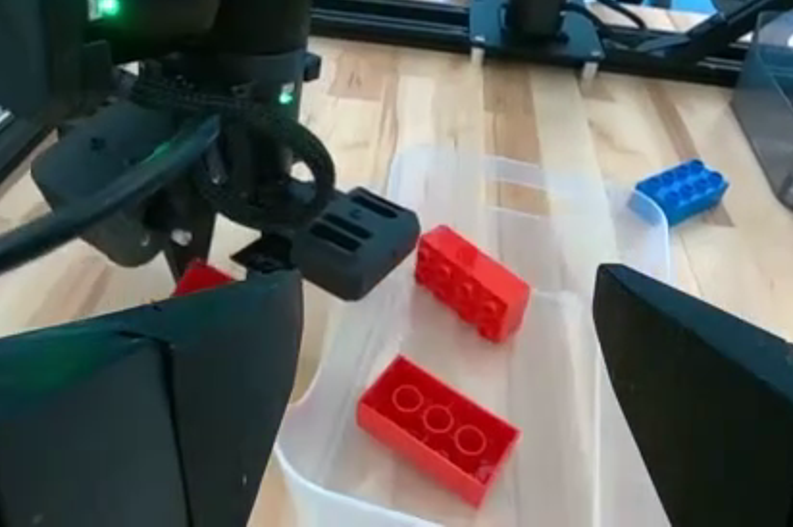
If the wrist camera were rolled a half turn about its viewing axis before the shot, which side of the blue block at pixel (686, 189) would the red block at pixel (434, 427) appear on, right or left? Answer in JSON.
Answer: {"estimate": "right"}
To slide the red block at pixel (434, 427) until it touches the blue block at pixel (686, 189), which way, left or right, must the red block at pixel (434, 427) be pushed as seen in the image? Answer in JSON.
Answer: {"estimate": "right"}
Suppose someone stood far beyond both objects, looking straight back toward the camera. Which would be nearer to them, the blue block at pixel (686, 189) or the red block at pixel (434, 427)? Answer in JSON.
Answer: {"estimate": "the blue block"}
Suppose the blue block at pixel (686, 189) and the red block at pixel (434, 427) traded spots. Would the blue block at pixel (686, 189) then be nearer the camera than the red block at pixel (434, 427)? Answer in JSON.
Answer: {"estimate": "yes"}
